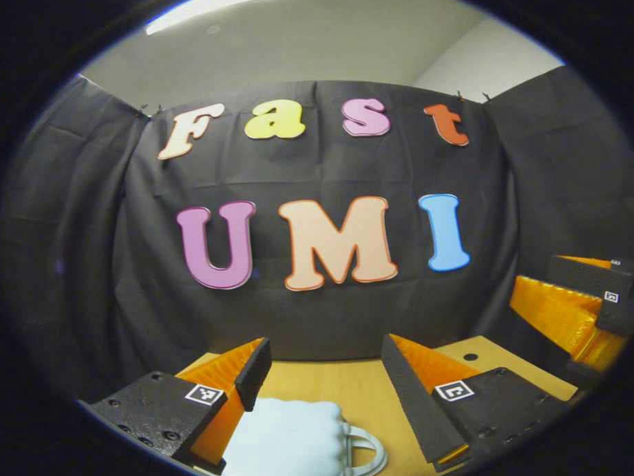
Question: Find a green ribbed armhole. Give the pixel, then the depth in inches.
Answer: I can't answer that: there isn't a green ribbed armhole in the photo.

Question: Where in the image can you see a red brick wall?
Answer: I can't see the red brick wall here.

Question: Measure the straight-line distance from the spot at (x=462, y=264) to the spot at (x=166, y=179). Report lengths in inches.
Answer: 45.7 inches

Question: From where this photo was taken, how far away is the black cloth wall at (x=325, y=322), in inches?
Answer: 26.6 inches

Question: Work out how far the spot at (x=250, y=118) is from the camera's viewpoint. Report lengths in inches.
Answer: 26.4 inches

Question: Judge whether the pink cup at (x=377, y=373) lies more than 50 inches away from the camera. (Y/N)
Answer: I can't find the pink cup in this picture.

